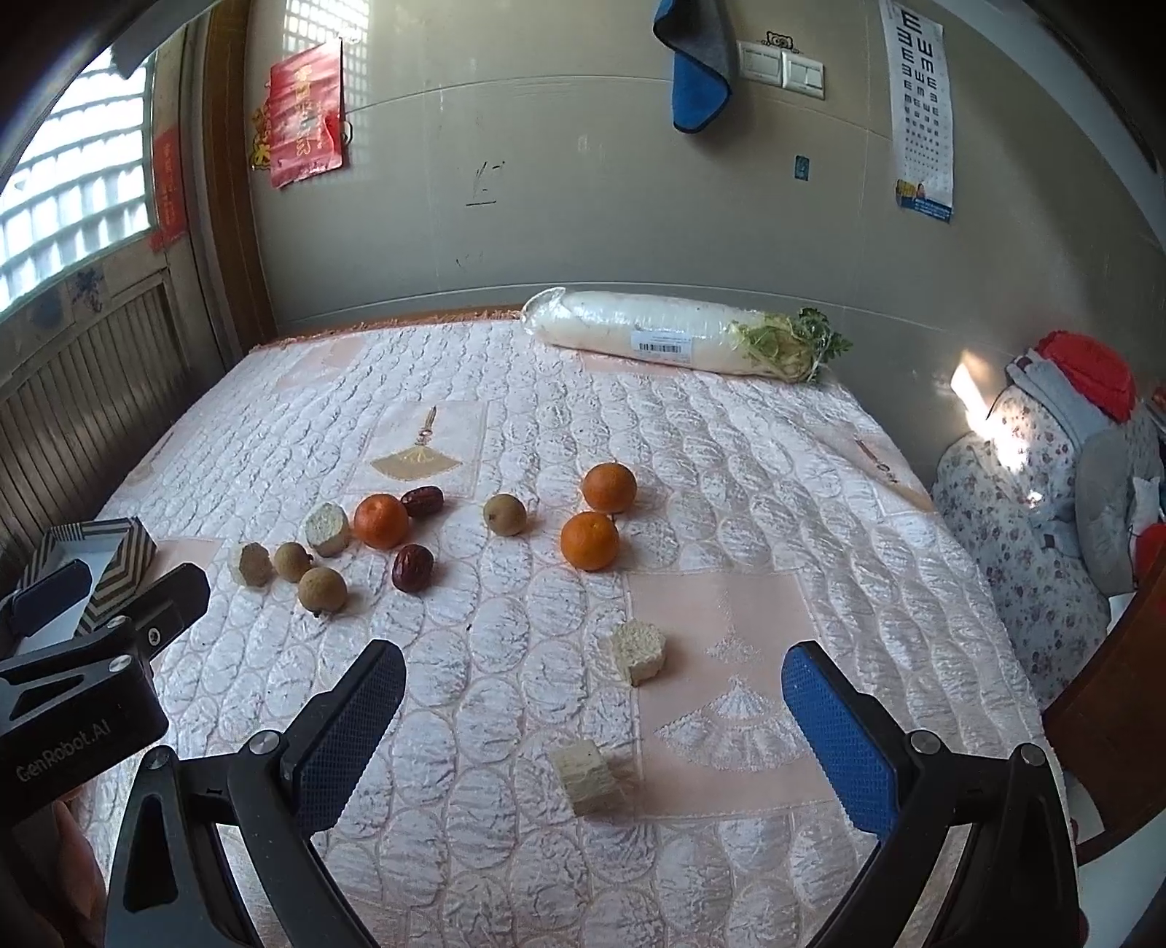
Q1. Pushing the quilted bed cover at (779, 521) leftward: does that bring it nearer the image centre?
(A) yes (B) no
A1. A

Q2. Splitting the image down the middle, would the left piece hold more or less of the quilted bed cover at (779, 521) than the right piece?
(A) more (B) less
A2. B

